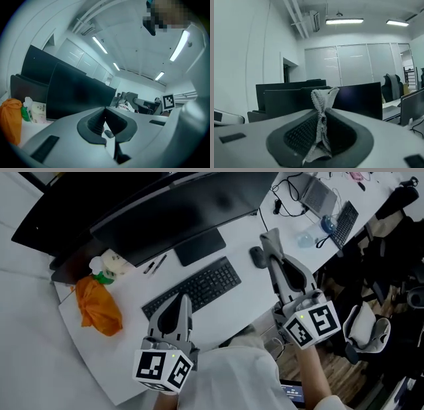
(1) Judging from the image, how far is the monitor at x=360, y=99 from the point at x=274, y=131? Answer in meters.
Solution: Best guess: 0.31 metres.
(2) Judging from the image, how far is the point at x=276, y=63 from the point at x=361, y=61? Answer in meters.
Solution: Best guess: 2.73 metres.
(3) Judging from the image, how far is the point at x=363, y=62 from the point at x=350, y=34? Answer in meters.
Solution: Best guess: 1.22 metres.
